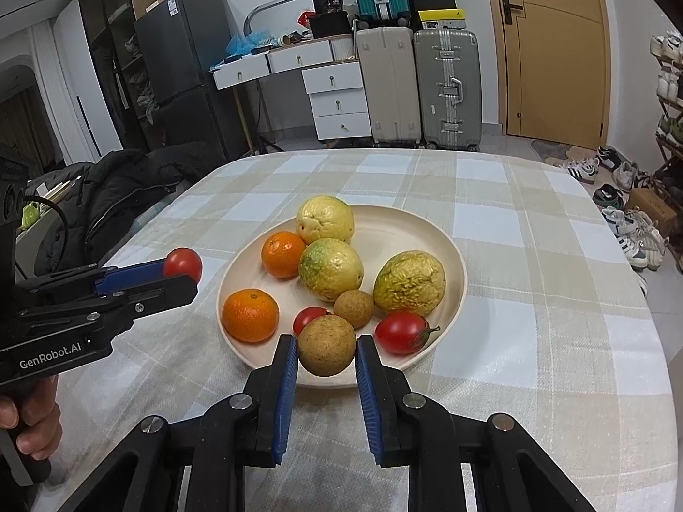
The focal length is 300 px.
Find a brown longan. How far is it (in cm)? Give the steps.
Location: (326, 344)
Edge pixels: (314, 320), (340, 372)
Apparent size = √((340 - 314)² + (372 - 320)²) = 58 px
Actual size ≈ 2.3 cm
Depth = focal length · actual size / apparent size = 300 · 2.3 / 58 = 11.9 cm
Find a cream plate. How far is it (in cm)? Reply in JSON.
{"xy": [451, 248], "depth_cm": 22.3}
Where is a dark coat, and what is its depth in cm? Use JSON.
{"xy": [127, 194], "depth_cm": 66.0}
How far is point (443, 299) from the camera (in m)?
0.207
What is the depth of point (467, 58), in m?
1.081
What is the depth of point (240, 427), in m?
0.070
